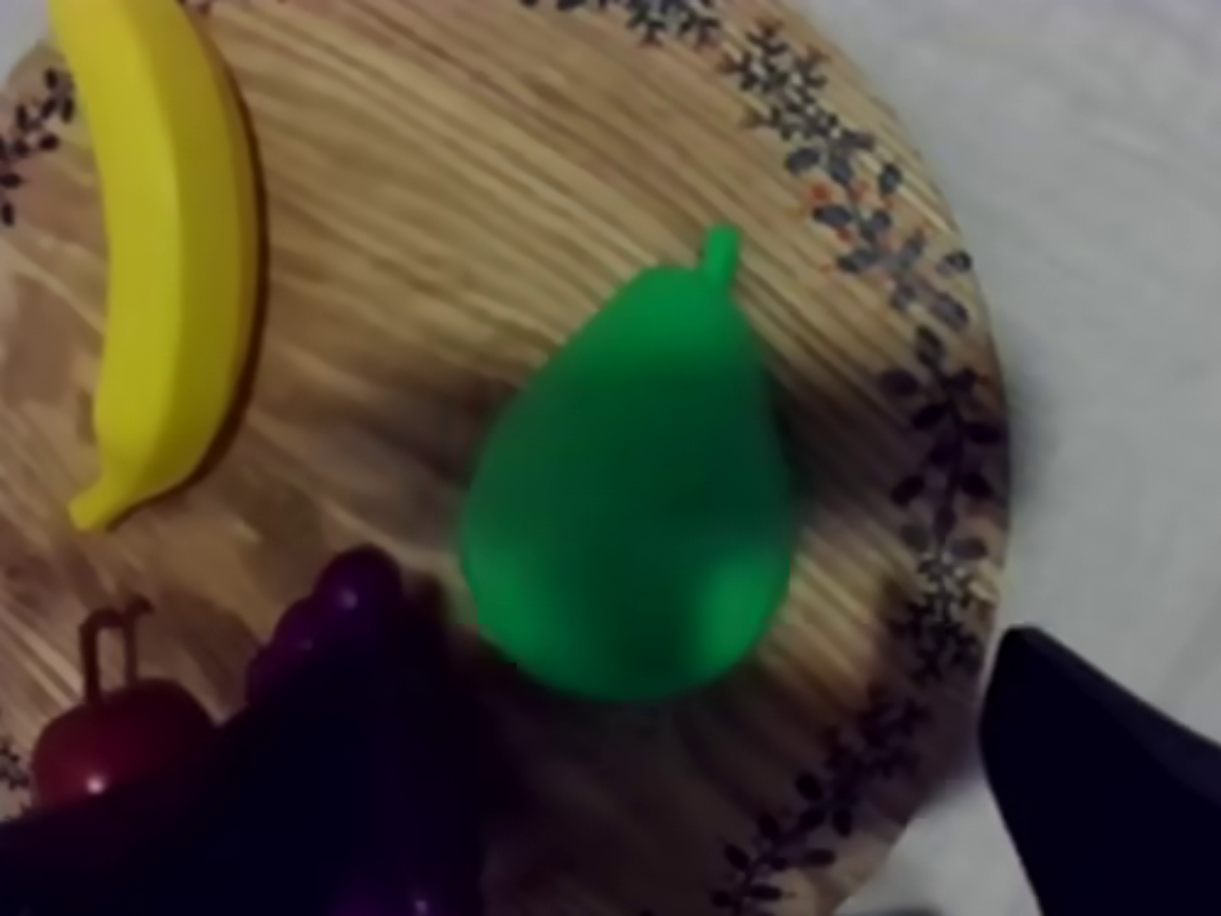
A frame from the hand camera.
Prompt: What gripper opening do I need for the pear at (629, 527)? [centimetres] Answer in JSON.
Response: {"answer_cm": 6}

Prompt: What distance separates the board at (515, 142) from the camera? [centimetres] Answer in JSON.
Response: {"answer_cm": 22}

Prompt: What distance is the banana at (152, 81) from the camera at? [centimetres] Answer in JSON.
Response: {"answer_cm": 18}

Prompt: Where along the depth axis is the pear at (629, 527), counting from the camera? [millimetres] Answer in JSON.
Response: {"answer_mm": 166}

